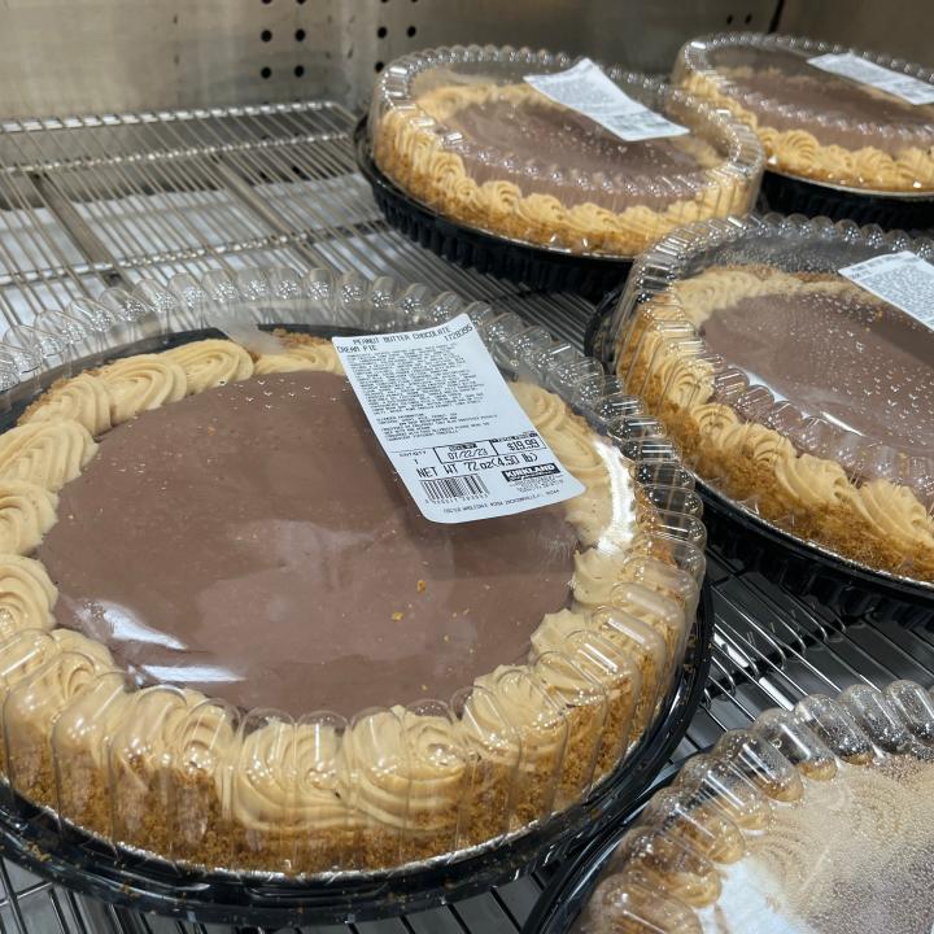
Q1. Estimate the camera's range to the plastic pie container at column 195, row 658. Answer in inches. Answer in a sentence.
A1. The depth is 22.7 inches.

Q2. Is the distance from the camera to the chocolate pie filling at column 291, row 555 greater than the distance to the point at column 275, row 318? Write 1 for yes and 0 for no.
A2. 0

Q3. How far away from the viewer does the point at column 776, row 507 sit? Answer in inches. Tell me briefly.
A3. Looks like 28.0 inches.

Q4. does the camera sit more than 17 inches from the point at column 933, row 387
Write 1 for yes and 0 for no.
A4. 1

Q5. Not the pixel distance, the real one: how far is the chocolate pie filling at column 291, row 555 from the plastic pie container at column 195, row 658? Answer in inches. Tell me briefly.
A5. Estimated: 2.6 inches.

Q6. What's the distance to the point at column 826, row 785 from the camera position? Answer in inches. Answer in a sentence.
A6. Its depth is about 23.2 inches.

